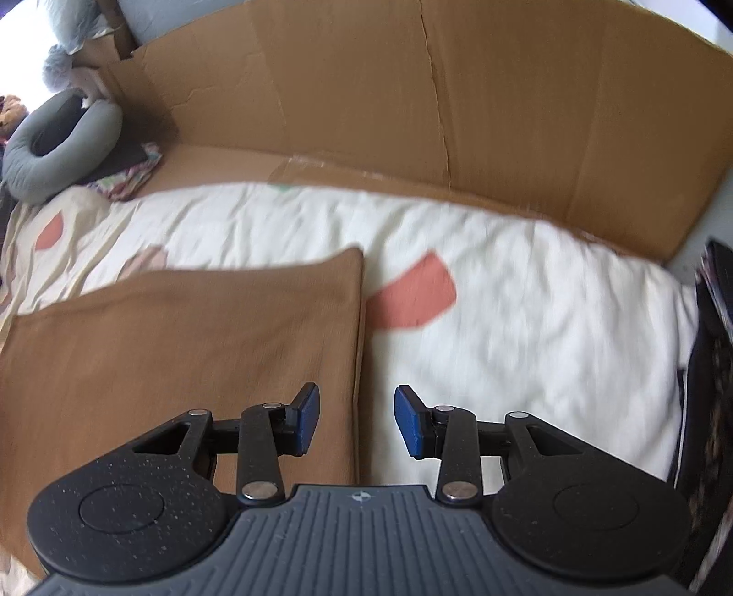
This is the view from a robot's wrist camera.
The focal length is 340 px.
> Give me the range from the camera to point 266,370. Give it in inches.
9 inches.
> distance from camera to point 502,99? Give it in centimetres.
20 centimetres.
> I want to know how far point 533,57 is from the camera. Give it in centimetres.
15 centimetres.
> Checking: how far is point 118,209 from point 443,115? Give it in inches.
19 inches.
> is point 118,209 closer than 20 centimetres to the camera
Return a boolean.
False
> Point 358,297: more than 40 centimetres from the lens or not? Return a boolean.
False
